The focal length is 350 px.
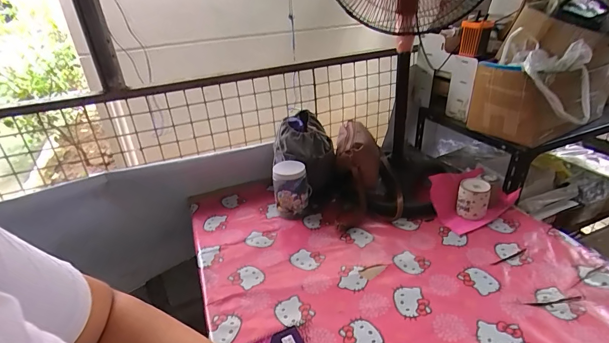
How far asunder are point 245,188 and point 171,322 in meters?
0.861

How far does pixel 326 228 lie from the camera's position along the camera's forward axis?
3.276 ft

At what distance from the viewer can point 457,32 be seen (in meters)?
1.160

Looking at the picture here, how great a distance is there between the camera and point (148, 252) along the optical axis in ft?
3.654

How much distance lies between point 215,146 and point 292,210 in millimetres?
353

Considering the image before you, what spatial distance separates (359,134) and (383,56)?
35.4 centimetres

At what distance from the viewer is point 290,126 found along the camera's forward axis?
3.518ft

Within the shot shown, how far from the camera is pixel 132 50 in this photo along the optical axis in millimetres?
1636

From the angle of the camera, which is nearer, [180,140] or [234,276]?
[234,276]

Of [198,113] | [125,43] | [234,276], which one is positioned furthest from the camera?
[125,43]

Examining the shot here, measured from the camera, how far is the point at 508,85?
0.984m

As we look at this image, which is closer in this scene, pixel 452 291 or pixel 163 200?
pixel 452 291

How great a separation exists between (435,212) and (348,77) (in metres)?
0.566

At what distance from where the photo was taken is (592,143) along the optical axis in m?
1.552

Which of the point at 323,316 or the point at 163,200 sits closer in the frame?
the point at 323,316

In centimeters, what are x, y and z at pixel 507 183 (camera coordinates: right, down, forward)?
(60.4, 3.5, 103.4)

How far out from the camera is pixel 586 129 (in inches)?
43.11

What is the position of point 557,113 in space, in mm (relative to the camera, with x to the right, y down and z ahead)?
(659, -150, 904)

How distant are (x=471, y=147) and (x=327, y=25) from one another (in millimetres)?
1374

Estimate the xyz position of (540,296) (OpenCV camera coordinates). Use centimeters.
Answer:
(50.2, 26.5, 73.8)

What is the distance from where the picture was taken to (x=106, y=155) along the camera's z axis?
106.3 centimetres

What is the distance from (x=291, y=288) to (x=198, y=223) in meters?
0.407

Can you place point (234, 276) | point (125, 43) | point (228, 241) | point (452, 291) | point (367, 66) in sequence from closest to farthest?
point (452, 291) → point (234, 276) → point (228, 241) → point (367, 66) → point (125, 43)
